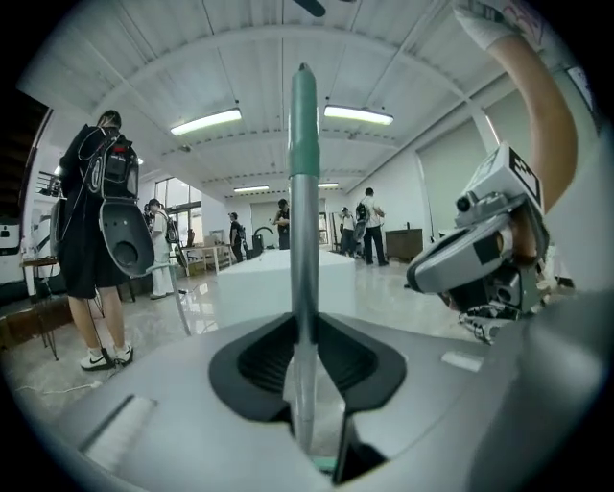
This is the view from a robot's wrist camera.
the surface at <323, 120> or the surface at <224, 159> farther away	the surface at <224, 159>
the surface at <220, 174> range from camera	3.69 metres
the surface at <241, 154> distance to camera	2.93 metres
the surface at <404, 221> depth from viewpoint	3.20 metres
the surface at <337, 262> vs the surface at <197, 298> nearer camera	the surface at <337, 262>
